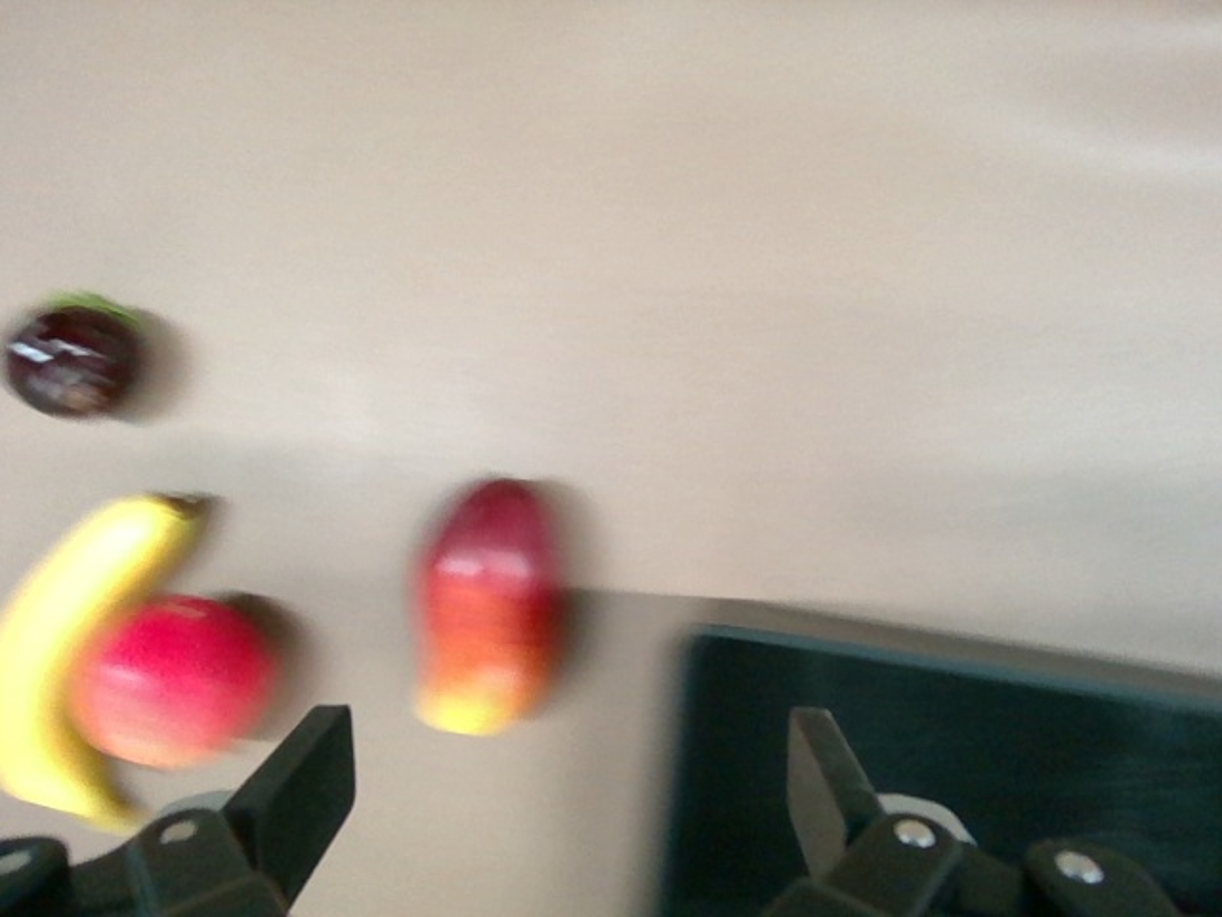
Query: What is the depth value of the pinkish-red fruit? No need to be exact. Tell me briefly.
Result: Close to 335 mm.
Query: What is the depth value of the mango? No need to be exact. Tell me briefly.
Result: Close to 316 mm.
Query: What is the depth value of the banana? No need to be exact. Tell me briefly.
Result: Close to 376 mm.
